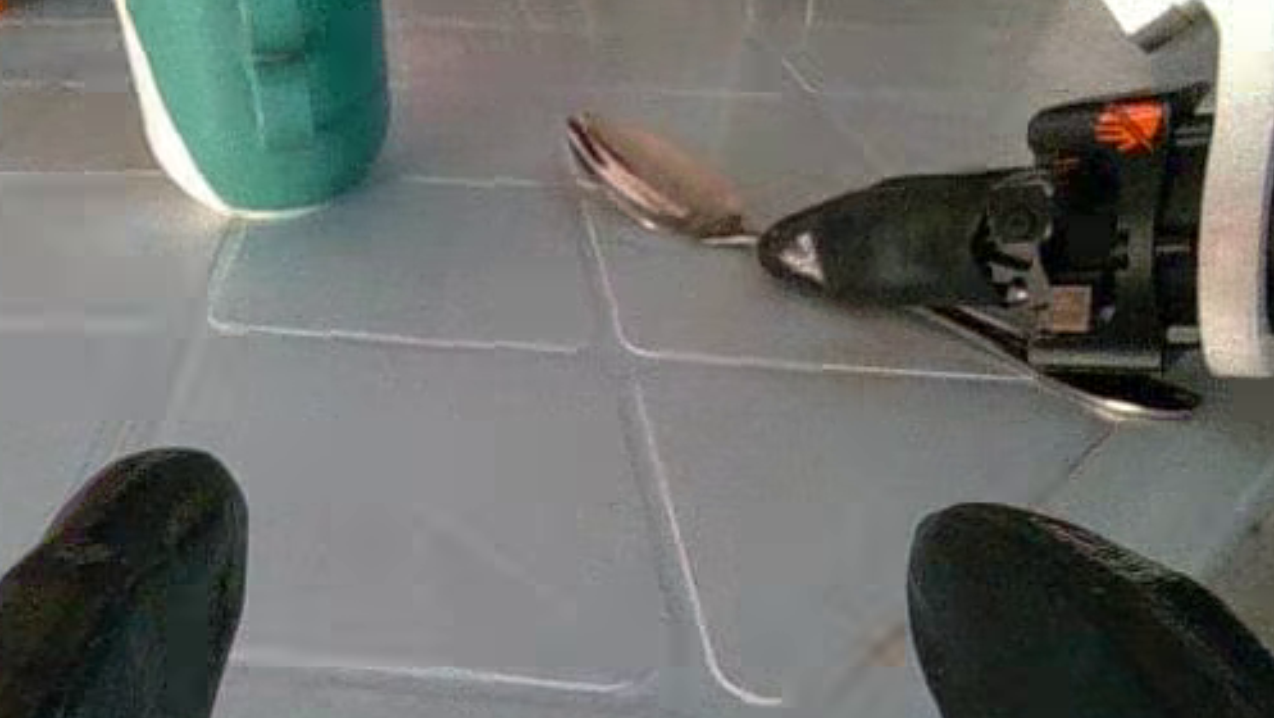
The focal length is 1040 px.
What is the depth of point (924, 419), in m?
0.23
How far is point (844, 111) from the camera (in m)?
0.41
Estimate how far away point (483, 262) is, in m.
0.30
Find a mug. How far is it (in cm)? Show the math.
Pixel: (252, 26)
Edges: (120, 36), (384, 20)
Apparent span = √((384 − 120)² + (36 − 20)²) = 264 px
Actual span ≈ 7.6 cm
Depth = focal length × actual span ÷ apparent span = 1040 × 7.6 ÷ 264 = 29.9 cm
